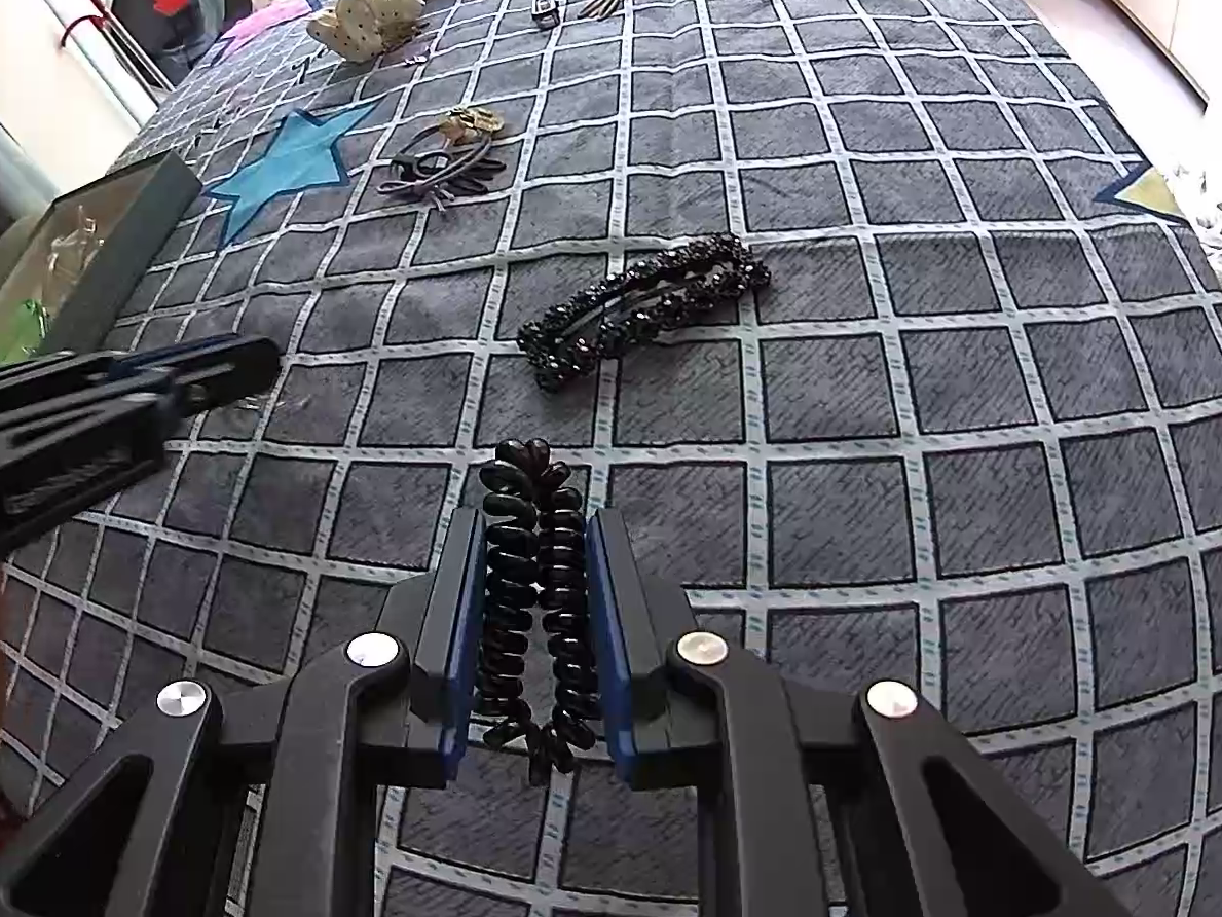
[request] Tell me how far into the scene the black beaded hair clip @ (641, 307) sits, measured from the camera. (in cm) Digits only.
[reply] 19.1
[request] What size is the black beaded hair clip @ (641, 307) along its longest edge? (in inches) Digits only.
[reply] 3.1
